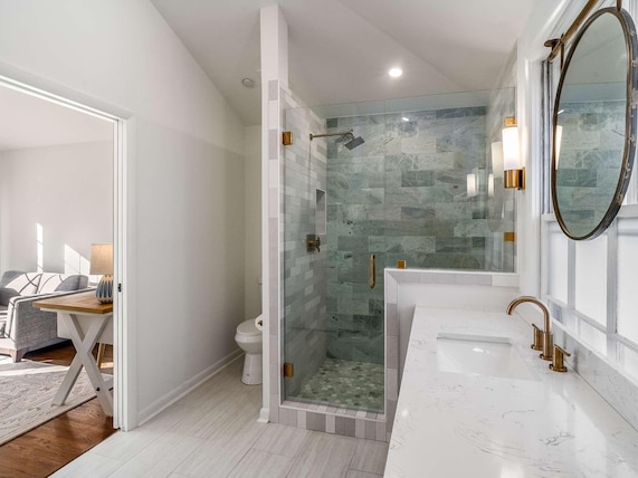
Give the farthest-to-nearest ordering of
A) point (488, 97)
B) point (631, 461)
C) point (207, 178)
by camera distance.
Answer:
point (207, 178)
point (488, 97)
point (631, 461)

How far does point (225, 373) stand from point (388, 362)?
5.51ft

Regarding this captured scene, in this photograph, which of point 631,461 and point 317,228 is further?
point 317,228

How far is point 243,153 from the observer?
12.4 ft

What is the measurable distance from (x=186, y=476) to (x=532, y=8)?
9.60 ft

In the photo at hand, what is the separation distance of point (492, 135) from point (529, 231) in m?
0.68

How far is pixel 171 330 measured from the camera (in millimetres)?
2728

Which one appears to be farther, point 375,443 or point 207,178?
point 207,178

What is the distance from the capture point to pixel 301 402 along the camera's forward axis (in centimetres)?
243

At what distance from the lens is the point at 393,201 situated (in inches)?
92.3

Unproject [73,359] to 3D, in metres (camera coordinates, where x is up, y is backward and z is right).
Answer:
(-0.85, -2.60, -1.73)

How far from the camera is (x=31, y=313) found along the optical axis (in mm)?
2247

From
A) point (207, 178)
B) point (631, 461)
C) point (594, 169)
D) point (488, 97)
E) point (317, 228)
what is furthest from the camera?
point (207, 178)

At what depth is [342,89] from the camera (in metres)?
3.08

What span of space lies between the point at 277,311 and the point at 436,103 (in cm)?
169

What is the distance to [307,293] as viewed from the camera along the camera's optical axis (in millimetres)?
2650

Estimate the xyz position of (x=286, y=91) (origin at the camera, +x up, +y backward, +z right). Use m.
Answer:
(1.02, -2.50, -0.22)

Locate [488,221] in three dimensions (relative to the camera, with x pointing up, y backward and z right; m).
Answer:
(0.10, -2.14, 1.02)

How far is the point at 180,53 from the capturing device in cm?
276

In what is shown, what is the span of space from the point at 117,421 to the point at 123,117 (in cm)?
191

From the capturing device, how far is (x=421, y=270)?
2.15 meters

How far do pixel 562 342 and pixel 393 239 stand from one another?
119cm
